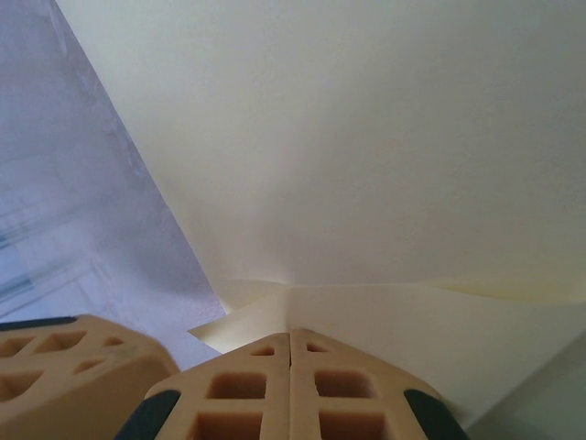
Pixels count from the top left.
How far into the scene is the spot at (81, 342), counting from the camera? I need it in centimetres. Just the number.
8.7
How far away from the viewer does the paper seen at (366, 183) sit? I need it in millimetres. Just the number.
59
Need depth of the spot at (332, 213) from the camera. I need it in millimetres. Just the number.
66
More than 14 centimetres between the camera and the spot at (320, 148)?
No.
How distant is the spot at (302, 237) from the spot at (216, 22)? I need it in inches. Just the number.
1.7
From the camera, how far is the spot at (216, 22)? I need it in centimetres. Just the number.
6.5
